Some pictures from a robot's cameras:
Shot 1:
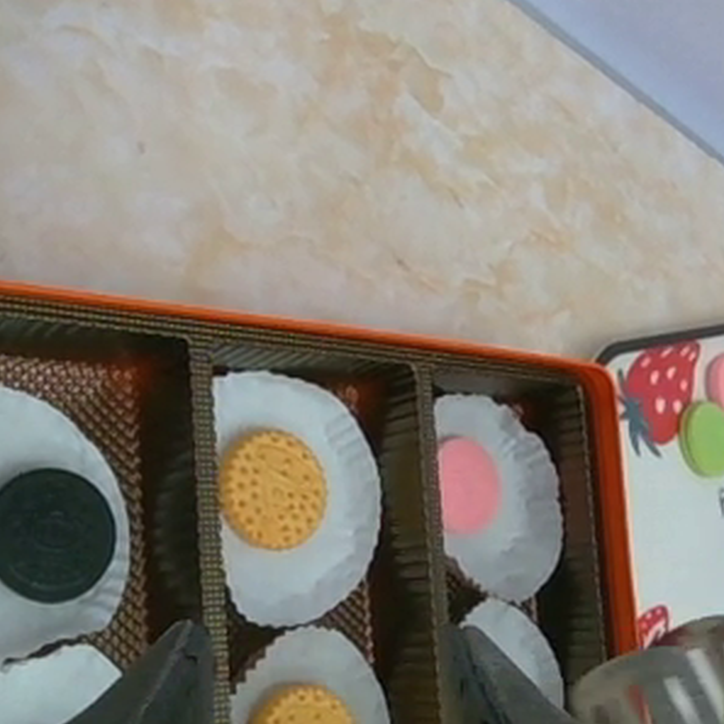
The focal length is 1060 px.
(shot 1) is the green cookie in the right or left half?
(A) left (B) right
(B) right

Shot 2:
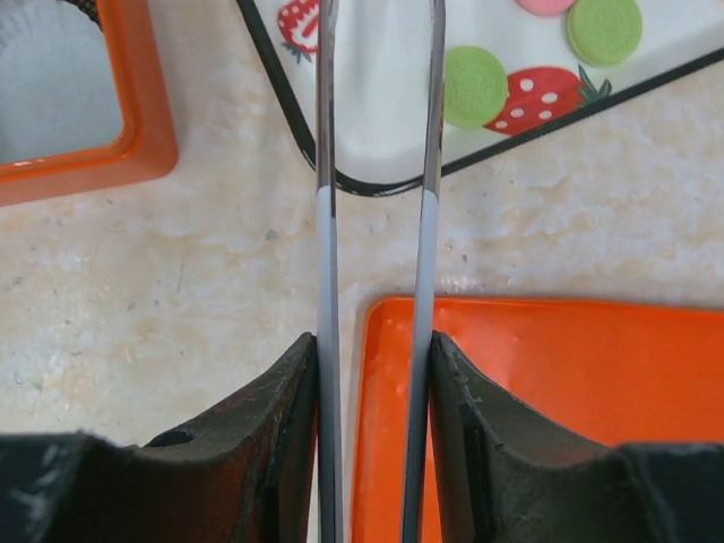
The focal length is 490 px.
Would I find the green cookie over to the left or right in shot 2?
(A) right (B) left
(A) right

